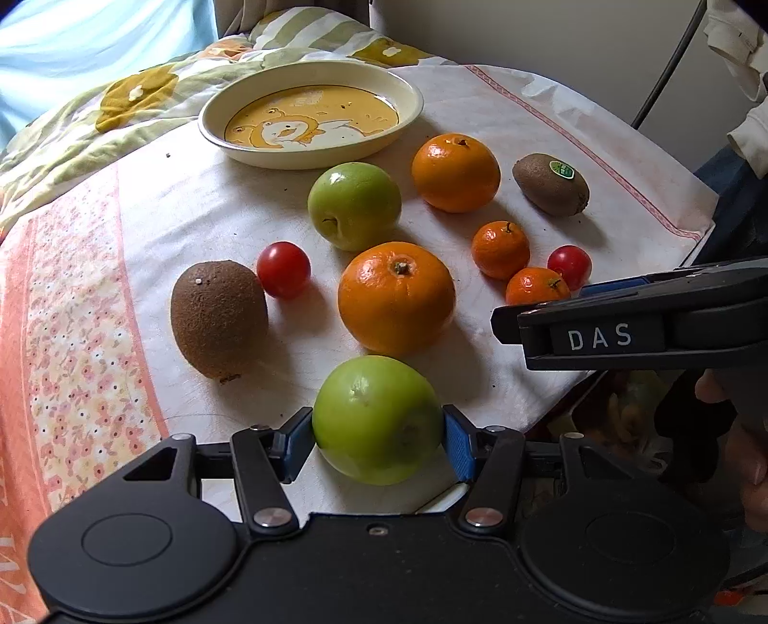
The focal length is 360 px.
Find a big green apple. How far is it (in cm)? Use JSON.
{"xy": [377, 414], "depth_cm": 12.2}
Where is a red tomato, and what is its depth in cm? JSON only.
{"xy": [283, 271], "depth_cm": 18.6}
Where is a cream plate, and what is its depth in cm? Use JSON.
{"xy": [353, 144], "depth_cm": 22.6}
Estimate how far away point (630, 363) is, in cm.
8.5
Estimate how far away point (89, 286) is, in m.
0.198
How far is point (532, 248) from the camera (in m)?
0.237
